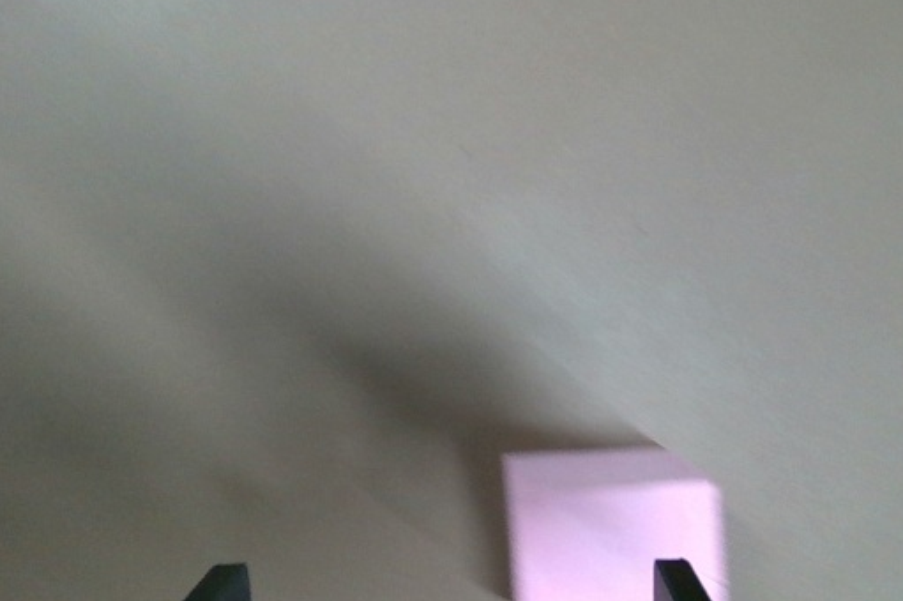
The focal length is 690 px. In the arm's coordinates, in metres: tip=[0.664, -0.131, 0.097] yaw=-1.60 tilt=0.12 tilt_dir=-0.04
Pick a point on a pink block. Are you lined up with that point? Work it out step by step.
Pink block: at (594, 515)
Spot straight below the gripper: (468, 477)
Offset right in the picture ≈ 0.040 m
Offset up in the picture ≈ 0.001 m
Picture right, in the arm's axes = (cos(yaw), sin(yaw)) = (cos(-1.60), sin(-1.60)) = (-0.029, -1.000)
Picture up, in the arm's axes = (-sin(yaw), cos(yaw)) = (1.000, -0.029)
Move = offset right × picture right + offset up × picture up = 0.040 × (-0.029, -1.000) + 0.001 × (1.000, -0.029) = (0.000, -0.040) m
Target = tip + move = (0.664, -0.131) + (0.000, -0.040) = (0.664, -0.171) m
Distance to move = √(0.000² + (-0.040)²) = 0.040 m
Lined up (within 0.02 m)? 0.040 ≥ 0.02, so no
